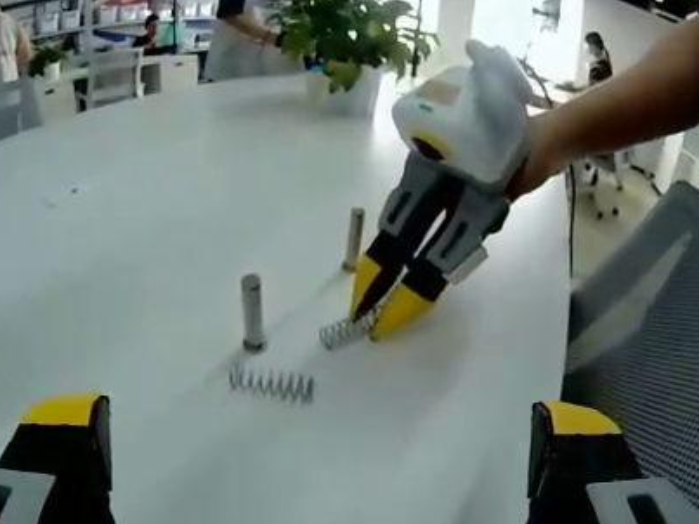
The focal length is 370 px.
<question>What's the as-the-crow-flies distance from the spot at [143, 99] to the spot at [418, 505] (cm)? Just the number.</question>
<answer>116.6</answer>
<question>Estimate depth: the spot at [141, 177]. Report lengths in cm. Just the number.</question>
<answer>44.2</answer>
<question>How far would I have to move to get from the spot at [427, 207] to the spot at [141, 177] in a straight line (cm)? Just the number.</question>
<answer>40.0</answer>
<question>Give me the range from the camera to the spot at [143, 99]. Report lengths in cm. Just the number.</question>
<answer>90.4</answer>
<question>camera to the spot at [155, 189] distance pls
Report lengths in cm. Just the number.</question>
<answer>41.6</answer>
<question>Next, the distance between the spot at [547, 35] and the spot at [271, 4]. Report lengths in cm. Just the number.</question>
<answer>425.3</answer>
